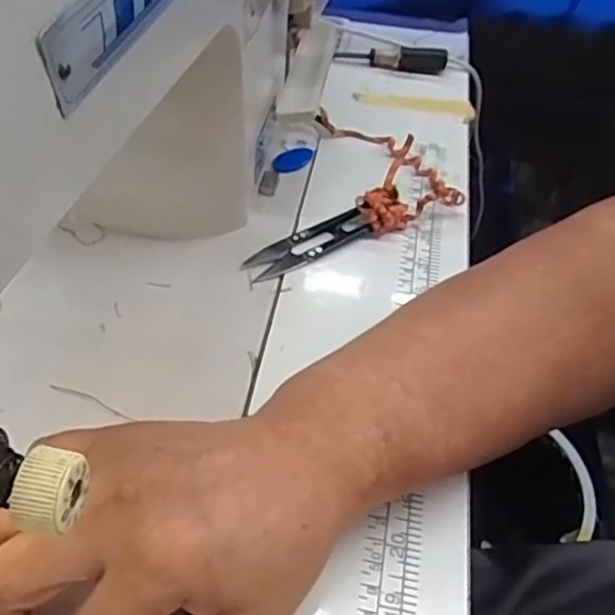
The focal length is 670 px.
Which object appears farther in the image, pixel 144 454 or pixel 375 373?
pixel 375 373

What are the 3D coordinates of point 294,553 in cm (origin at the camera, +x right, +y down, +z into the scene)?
(-0.5, 8.7, 23.6)

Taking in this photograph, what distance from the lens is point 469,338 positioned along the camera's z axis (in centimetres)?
29.2

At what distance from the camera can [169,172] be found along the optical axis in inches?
14.92

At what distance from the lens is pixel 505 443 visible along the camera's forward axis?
0.948ft

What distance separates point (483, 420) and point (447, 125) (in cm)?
29.9

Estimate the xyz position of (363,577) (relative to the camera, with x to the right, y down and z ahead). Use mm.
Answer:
(23, 109, 270)

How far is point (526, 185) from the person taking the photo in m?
0.95

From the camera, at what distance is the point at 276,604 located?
234 millimetres

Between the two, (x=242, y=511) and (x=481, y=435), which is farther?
(x=481, y=435)

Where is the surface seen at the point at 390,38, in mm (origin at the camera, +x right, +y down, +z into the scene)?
(70, -226, 560)

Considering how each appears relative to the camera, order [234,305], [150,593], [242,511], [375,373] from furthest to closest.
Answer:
[234,305] > [375,373] > [242,511] > [150,593]

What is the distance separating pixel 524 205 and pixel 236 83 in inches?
27.36

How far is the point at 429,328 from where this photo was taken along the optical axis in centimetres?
29.8

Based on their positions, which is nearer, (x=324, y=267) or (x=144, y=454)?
(x=144, y=454)

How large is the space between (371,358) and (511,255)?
0.340 feet

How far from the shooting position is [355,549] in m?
0.28

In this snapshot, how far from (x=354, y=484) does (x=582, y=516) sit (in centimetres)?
64.9

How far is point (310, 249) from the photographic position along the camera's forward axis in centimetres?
39.5

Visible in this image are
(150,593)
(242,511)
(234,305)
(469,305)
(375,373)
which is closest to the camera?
(150,593)

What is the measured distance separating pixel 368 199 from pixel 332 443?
0.641 ft

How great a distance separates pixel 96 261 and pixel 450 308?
0.669ft

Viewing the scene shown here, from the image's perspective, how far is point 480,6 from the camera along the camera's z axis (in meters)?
0.60
